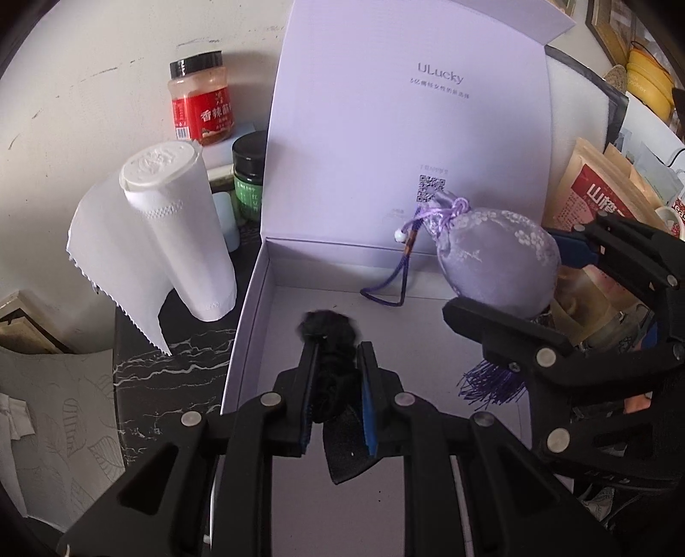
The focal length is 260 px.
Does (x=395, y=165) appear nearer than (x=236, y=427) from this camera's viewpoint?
No

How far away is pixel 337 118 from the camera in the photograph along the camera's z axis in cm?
15.1

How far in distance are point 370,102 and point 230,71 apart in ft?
0.720

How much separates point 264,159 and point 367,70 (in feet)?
0.380

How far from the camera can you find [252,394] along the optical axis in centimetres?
15.3

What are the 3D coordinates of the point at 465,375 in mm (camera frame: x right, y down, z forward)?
(103, 81, 187)

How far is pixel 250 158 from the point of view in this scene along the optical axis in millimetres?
209

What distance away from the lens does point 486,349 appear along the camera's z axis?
0.082 meters

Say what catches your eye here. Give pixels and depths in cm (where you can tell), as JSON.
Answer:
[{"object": "red-labelled jar", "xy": [201, 99], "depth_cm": 20.0}, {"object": "box lid", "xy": [407, 129], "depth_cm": 15.3}, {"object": "dark green jar", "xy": [249, 180], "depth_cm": 22.5}, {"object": "open lavender box", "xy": [300, 309]}, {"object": "paper towel roll", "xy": [184, 236], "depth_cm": 12.9}]

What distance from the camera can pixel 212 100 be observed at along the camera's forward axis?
0.208m

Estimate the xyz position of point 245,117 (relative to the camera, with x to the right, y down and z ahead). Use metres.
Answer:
(-0.124, -0.209, 0.284)

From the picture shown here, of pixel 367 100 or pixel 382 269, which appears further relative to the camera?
pixel 382 269

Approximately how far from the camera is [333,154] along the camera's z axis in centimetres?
16.0

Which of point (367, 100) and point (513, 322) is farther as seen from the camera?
point (367, 100)

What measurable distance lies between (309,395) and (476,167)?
0.181m

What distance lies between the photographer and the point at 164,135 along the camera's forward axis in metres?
0.252

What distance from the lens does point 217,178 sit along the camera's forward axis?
0.273 meters

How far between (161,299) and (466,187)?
26.3cm
